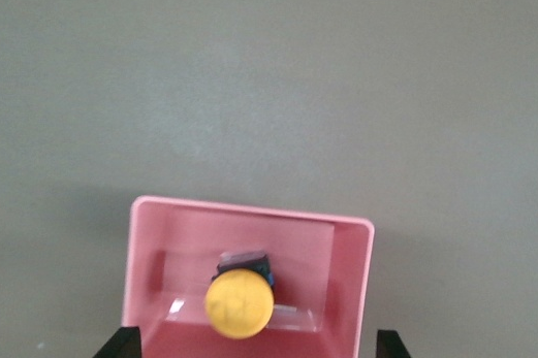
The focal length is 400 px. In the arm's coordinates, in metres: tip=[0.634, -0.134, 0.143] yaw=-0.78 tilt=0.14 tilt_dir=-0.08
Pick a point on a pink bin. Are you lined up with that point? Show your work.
Pink bin: at (305, 350)
Where the gripper would land: (257, 296)
Error right in the image ≈ 0.036 m
Error up in the image ≈ -0.060 m
Image right, in the arm's axes = (cos(yaw), sin(yaw)) = (cos(-0.78), sin(-0.78)) = (0.711, -0.703)
Image up, in the arm's axes = (-sin(yaw), cos(yaw)) = (0.703, 0.711)
Move = error right × image right + error up × image up = 0.036 × (0.711, -0.703) + (-0.060) × (0.703, 0.711) = (-0.017, -0.068) m
Goal = tip + move = (0.634, -0.134) + (-0.017, -0.068) = (0.617, -0.202) m
Distance to move = √((-0.017)² + (-0.068)²) = 0.070 m
Lined up (within 0.02 m)? 0.070 ≥ 0.02, so no
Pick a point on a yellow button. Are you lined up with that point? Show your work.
Yellow button: at (239, 296)
Where the gripper would land: (257, 296)
Error right in the image ≈ -0.010 m
Error up in the image ≈ 0.000 m
Image right, in the arm's axes = (cos(yaw), sin(yaw)) = (cos(-0.78), sin(-0.78)) = (0.711, -0.703)
Image up, in the arm's axes = (-sin(yaw), cos(yaw)) = (0.703, 0.711)
Move = error right × image right + error up × image up = -0.010 × (0.711, -0.703) + 0.000 × (0.703, 0.711) = (-0.007, 0.007) m
Goal = tip + move = (0.634, -0.134) + (-0.007, 0.007) = (0.627, -0.127) m
Distance to move = √((-0.007)² + 0.007²) = 0.010 m
Lined up (within 0.02 m)? 0.010 < 0.02, so yes
